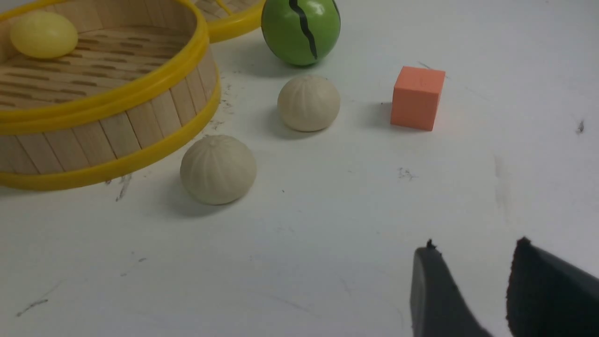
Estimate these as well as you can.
Q: Estimate how far from the lens the spot at pixel 438,42 is.
(A) 91.7 cm (B) 43.7 cm
A: (B)
Q: Estimate how far from the lens the spot at pixel 489,170 is.
(A) 14.3 cm (B) 30.4 cm (C) 44.3 cm (D) 20.9 cm
A: (B)
Q: Estimate how far from the lens the spot at pixel 467,282 is.
(A) 24.3 cm (B) 11.7 cm
A: (A)
Q: Estimate how far from the lens the spot at pixel 194,66 is.
(A) 32.7 cm (B) 63.2 cm (C) 8.8 cm (D) 16.9 cm
A: (A)
Q: Estimate how far from the lens the spot at pixel 369,68 is.
(A) 16.6 cm (B) 26.1 cm (C) 41.1 cm
A: (C)
Q: Estimate how far from the lens the spot at pixel 6,190 is.
(A) 32.1 cm (B) 63.2 cm
A: (A)
Q: How far back from the lens is the spot at pixel 262,258?
(A) 26.3 cm (B) 17.2 cm (C) 11.2 cm (D) 7.4 cm
A: (A)
Q: need distance the spot at pixel 438,42 to the spot at pixel 6,190
(A) 77.2 cm (B) 40.7 cm (C) 277.7 cm (D) 146.4 cm
A: (B)
